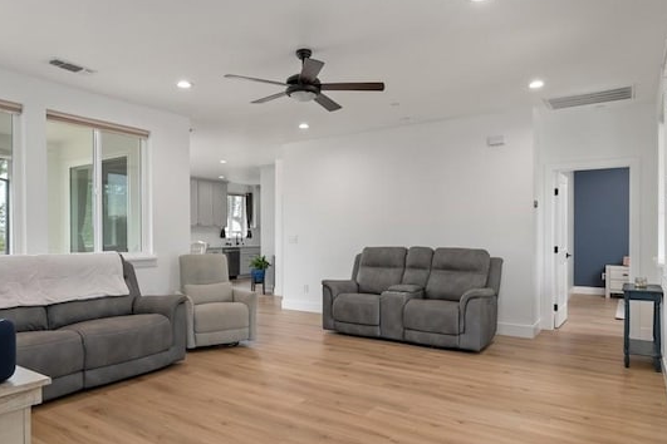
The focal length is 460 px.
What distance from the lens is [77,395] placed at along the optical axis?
3419mm

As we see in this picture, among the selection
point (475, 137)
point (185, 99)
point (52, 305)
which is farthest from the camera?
point (475, 137)

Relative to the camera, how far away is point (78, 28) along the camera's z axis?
3.13 metres

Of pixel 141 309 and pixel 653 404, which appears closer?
pixel 653 404

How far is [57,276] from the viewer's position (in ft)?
12.8

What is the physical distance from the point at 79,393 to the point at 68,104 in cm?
271

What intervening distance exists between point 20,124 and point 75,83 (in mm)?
631

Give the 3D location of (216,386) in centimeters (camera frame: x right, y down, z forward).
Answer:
(-94, 133, 366)

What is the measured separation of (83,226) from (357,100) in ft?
10.5

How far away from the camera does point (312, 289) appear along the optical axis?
712 centimetres

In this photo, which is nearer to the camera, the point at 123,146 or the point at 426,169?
the point at 123,146

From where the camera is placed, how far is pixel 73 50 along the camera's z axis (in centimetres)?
352

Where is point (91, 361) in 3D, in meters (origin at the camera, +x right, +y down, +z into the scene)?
(-1.88, 1.08, 3.47)

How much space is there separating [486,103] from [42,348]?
484 centimetres

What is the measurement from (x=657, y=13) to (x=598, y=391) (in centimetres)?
273

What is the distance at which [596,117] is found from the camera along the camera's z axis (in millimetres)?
5708

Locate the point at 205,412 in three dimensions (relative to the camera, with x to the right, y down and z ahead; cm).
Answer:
(-89, 131, 314)

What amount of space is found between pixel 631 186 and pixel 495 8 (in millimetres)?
3659

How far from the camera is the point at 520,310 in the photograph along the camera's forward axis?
5538mm

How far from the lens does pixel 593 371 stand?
4.20m

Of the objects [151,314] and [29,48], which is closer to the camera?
[29,48]

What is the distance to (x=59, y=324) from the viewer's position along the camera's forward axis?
376cm

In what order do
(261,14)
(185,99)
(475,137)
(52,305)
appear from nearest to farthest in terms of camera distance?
(261,14)
(52,305)
(185,99)
(475,137)
